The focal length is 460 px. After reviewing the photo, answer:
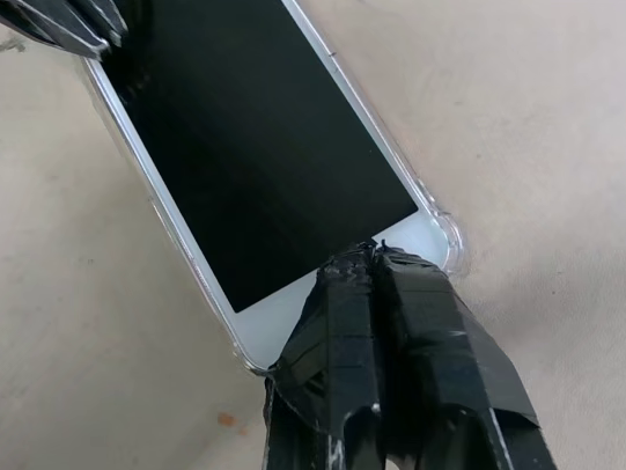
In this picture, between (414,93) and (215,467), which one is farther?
(414,93)

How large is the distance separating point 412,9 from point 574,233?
8.2 cm

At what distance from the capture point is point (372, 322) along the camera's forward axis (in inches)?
2.61

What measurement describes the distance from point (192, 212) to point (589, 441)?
0.348 ft

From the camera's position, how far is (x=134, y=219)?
114mm

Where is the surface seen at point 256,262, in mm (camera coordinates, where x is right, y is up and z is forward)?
(-13, -6, 104)

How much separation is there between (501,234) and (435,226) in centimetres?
2.3

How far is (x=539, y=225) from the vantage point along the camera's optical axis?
0.394ft

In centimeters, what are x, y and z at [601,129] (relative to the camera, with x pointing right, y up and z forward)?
(8.4, 3.1, 13.0)

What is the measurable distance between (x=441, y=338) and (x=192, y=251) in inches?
2.48

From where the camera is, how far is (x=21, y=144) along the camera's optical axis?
0.401ft

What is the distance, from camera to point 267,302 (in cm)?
10.1

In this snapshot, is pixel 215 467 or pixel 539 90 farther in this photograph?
pixel 539 90

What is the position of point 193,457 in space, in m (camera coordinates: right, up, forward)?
(-0.026, -0.048, 0.098)

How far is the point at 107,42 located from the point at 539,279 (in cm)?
12.2

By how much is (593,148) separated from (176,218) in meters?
0.115

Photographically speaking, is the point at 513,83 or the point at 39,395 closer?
the point at 39,395

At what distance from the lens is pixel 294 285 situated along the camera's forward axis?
0.102 m

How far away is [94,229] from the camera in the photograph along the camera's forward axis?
114 millimetres

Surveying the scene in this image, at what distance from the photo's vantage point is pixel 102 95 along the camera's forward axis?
4.58 inches

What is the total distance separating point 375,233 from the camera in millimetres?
109
